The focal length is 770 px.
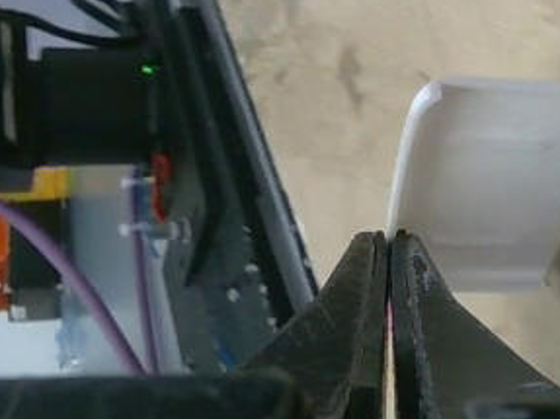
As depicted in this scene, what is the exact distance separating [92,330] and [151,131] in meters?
0.347

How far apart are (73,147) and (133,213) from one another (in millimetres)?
112

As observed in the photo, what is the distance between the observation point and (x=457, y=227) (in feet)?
0.463

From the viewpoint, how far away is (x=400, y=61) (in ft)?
0.679

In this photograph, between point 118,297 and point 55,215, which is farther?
point 55,215

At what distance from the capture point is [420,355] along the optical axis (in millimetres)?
86

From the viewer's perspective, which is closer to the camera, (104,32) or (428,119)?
(428,119)

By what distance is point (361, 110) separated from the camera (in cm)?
23.1

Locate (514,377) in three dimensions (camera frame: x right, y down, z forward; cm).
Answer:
(2.5, 1.8, 8.0)

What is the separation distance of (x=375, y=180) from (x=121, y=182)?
0.371m

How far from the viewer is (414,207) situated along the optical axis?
0.452 feet

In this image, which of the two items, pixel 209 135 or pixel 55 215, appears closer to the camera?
pixel 209 135

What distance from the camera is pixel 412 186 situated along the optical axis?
5.30 inches

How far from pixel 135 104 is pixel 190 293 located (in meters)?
0.101

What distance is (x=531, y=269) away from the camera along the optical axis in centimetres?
15.1

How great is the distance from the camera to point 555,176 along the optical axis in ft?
0.444

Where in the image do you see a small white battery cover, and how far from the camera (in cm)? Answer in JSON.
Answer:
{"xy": [490, 180], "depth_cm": 13.5}

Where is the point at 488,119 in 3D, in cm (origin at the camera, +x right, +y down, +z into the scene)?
(3.6, -1.5, 12.7)
